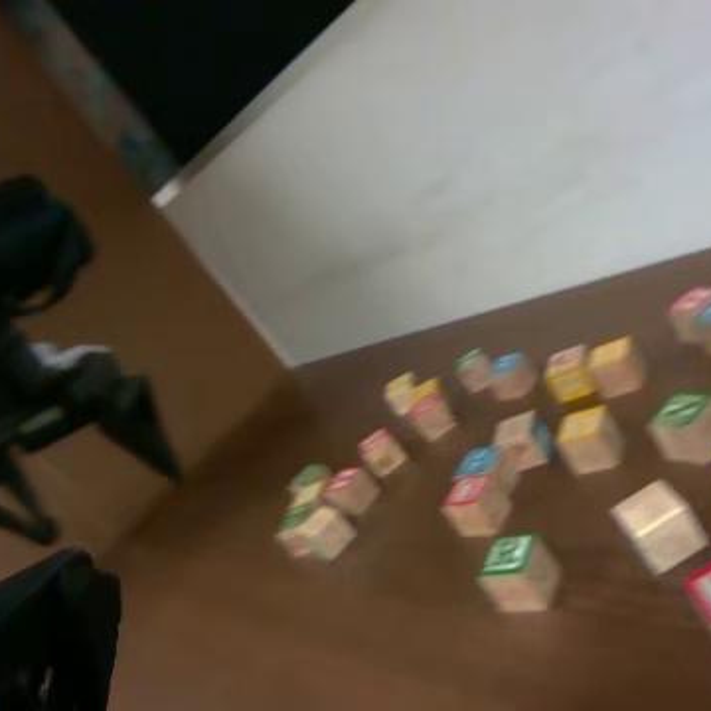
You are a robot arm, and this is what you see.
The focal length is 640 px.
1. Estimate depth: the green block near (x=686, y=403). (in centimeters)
It's 39.1 cm away.
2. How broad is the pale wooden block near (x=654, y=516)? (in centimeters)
About 3.4 cm across.
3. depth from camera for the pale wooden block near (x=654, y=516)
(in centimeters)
Approximately 33.0 cm.
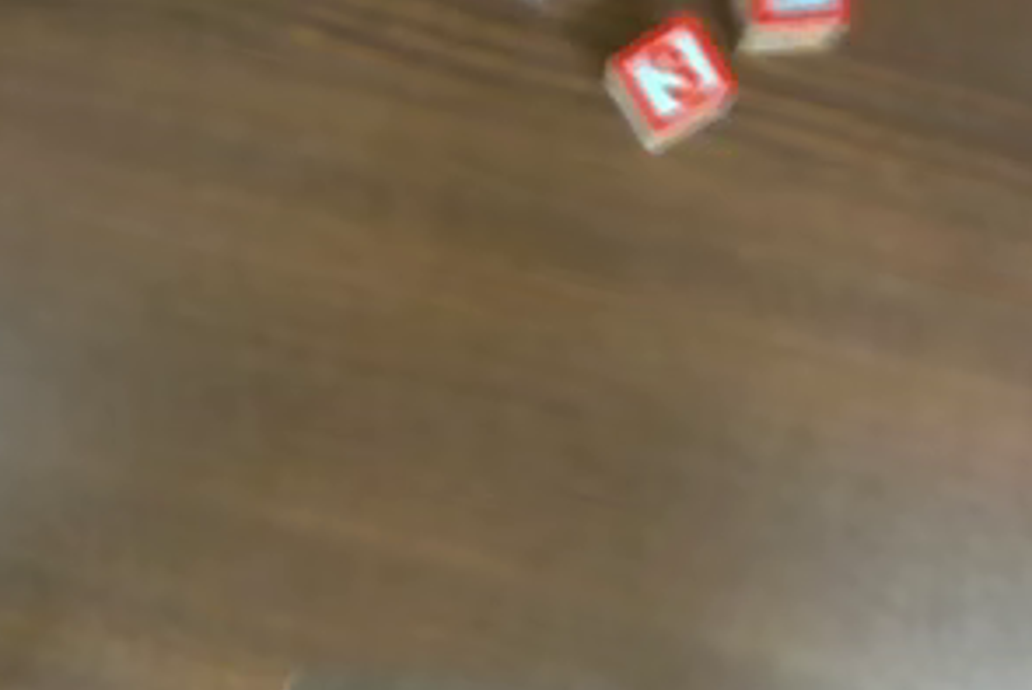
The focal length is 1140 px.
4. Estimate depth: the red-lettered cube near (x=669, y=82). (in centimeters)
It's 37.5 cm away.
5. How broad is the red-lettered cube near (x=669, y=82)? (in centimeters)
About 3.5 cm across.
